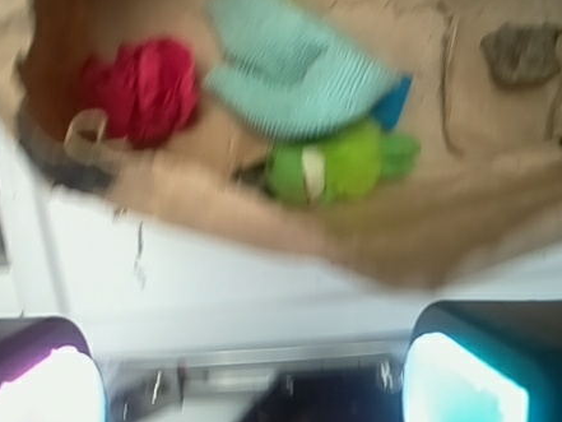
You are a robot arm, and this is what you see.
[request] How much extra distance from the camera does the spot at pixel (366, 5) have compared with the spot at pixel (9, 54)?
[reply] Something like 120 mm.
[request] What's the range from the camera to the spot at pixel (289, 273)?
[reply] It's roughly 258 mm from the lens.
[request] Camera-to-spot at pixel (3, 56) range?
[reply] Depth: 125 mm.
